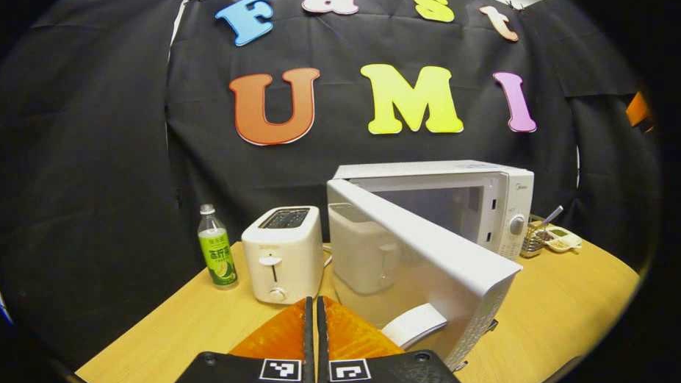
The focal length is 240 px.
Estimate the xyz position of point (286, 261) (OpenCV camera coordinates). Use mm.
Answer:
(-85, 126, 350)

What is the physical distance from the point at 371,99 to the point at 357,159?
0.762ft

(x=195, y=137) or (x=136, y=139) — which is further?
(x=195, y=137)

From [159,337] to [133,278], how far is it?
45.0cm

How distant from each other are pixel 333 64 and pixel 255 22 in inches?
15.21

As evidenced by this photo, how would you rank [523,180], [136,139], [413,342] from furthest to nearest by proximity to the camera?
[136,139]
[523,180]
[413,342]

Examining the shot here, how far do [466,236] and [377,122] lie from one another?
47.1 centimetres

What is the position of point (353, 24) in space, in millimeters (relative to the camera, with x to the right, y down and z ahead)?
(66, -703, 665)

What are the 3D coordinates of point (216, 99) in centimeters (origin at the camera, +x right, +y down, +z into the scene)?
(-40.9, -35.4, 65.3)

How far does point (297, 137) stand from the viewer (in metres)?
0.700

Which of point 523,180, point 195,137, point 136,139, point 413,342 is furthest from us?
point 195,137

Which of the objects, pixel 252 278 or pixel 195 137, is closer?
pixel 252 278

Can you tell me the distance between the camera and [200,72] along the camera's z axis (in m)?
0.630

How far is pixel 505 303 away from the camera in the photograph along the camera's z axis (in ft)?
0.951

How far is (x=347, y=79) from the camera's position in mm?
695

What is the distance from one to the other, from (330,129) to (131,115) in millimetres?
662

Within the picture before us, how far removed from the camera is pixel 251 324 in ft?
0.982

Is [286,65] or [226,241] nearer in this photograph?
[226,241]

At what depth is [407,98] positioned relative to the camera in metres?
0.710

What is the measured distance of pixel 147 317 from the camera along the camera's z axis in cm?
24.9

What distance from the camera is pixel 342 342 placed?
0.287 ft

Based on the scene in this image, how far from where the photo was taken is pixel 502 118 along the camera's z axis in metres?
0.692

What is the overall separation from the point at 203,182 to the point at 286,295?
546 mm
